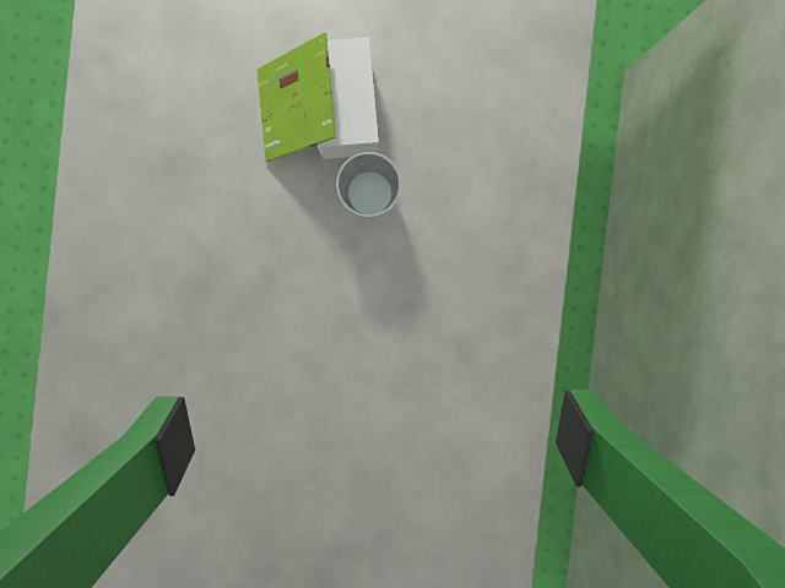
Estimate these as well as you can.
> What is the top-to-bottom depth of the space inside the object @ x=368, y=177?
About 1.7 inches.
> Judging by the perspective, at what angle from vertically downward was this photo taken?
About 2 degrees.
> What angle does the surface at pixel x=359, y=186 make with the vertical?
About 90 degrees.
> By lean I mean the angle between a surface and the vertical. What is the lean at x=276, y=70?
About 51 degrees.
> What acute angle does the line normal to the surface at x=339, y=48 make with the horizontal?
About 90 degrees.
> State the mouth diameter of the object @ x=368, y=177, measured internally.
About 2.1 inches.
